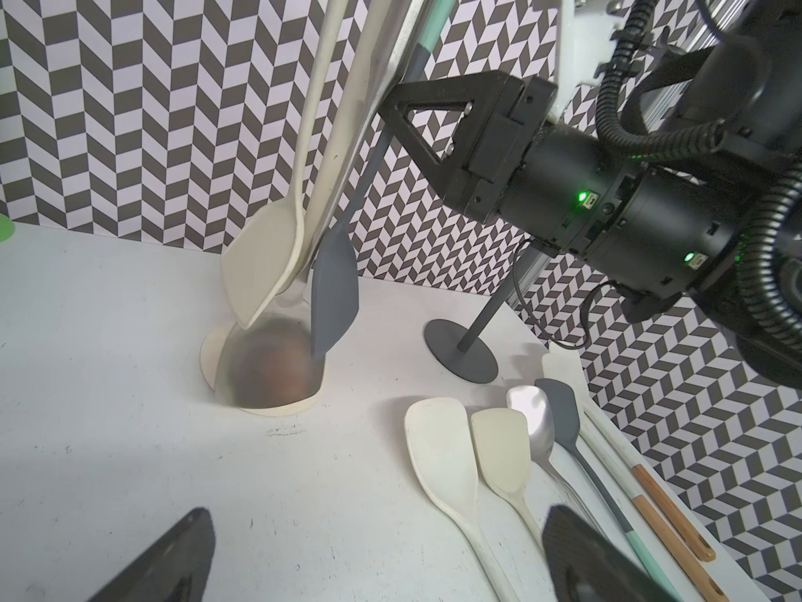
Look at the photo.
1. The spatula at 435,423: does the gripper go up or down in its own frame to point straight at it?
down
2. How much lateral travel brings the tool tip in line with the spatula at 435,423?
3.4 in right
